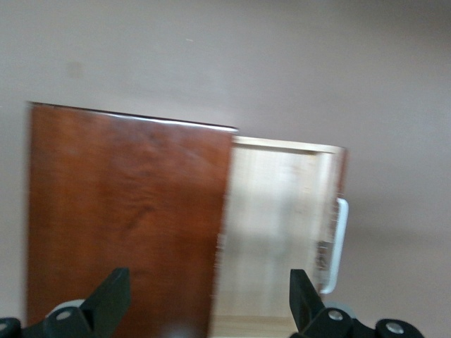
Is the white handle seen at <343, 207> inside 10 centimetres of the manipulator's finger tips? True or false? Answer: false
